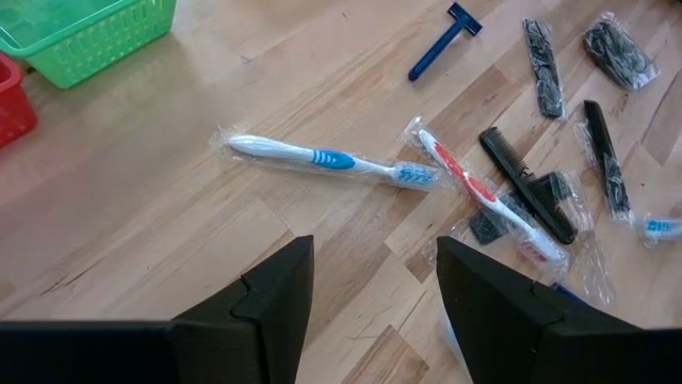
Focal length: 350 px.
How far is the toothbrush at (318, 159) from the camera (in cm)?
26.7
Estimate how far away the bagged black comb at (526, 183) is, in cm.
31.8
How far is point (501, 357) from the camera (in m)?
0.069
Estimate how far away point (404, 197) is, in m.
0.284
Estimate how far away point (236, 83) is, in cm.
26.8
